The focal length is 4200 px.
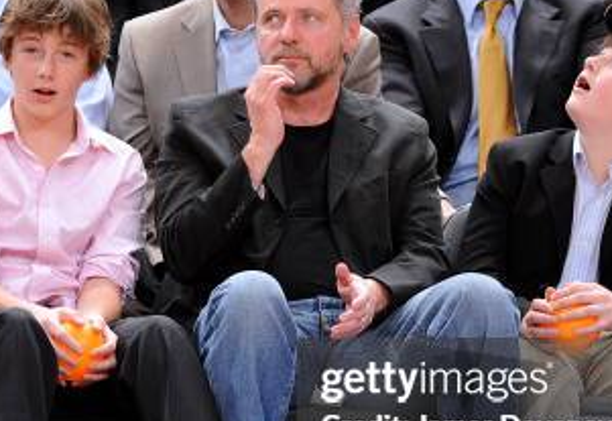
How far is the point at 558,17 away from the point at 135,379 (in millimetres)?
3078

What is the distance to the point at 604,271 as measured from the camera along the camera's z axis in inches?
397

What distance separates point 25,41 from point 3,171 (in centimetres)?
32

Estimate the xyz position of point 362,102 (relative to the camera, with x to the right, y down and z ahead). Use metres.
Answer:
(0.14, -0.26, 10.26)

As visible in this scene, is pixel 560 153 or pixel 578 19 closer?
pixel 560 153

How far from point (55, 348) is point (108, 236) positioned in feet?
2.46

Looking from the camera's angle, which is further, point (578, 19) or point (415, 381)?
point (578, 19)

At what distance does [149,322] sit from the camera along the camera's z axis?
9404mm

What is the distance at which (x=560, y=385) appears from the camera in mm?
9536

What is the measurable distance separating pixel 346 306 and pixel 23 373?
929 mm

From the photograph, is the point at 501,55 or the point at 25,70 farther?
the point at 501,55

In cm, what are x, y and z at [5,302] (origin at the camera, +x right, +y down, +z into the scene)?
(-69, 21, 958)

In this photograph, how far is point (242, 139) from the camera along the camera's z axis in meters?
9.98

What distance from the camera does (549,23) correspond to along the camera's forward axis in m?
12.0

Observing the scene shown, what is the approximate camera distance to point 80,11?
997 centimetres

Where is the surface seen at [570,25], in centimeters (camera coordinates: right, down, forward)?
(75, -53, 1198)

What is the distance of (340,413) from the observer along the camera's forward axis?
9614 mm

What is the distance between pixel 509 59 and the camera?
12.0 meters

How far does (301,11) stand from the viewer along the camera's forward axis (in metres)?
10.1

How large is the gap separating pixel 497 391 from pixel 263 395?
0.54 meters

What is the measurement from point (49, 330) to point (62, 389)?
0.14 meters
